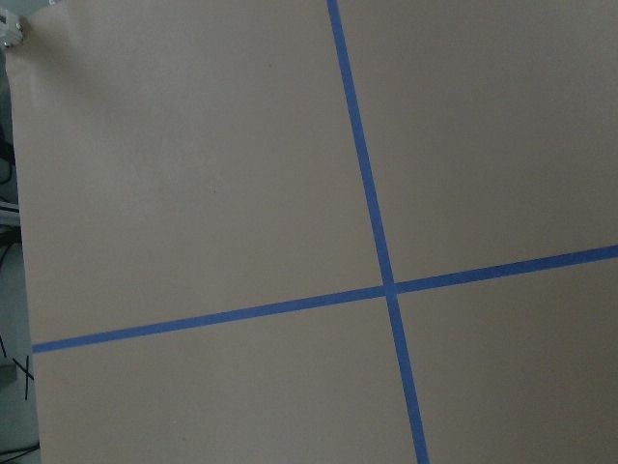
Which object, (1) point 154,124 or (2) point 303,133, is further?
(1) point 154,124

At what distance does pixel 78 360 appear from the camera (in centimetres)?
47.9

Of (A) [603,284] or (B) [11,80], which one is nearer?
(A) [603,284]

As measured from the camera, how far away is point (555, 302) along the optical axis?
0.368m

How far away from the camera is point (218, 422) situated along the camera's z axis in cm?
43.3

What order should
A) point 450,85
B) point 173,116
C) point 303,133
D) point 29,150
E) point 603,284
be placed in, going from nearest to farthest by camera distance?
point 603,284, point 450,85, point 303,133, point 173,116, point 29,150

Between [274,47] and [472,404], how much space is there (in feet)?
1.251

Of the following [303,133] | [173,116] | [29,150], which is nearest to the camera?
[303,133]

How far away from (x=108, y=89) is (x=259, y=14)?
7.40 inches

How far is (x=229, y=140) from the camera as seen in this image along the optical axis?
0.457 m

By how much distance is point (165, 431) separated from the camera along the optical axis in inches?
17.58

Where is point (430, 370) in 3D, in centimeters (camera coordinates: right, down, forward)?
(10.4, 11.8, 38.8)

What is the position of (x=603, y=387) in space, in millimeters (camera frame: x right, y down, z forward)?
(233, 121, 354)

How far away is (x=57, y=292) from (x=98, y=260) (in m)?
0.063

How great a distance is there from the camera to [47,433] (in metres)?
0.482

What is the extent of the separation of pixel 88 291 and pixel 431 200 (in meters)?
0.368

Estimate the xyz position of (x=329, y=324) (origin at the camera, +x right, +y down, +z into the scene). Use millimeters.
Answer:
(19, 83, 414)

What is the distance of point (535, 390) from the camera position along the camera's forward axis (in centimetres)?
36.6

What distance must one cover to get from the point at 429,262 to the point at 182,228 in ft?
0.807

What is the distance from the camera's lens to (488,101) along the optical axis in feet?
1.301

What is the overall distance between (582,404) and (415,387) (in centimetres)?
13.0

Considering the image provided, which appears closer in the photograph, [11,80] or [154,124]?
[154,124]

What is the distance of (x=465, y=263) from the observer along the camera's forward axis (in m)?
0.389
